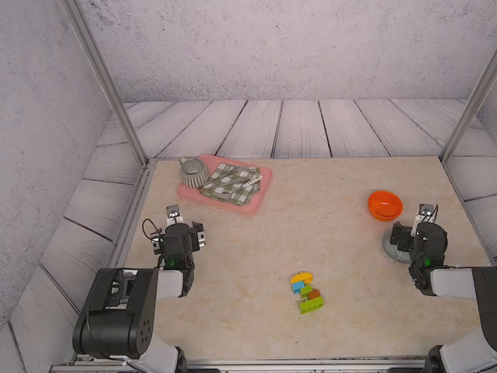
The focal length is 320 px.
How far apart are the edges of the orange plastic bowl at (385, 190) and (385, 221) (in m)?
0.107
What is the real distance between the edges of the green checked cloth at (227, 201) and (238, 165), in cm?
15.2
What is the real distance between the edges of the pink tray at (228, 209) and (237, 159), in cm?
22.0
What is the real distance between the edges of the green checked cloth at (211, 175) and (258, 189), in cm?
17.9
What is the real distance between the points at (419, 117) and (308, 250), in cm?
62.6
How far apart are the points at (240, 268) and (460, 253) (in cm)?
67.4
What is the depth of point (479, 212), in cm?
108.2
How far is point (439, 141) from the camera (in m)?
1.220
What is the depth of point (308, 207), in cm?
109.3
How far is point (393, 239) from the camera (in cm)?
91.0
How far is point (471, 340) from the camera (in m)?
0.561
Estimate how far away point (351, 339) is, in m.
0.820
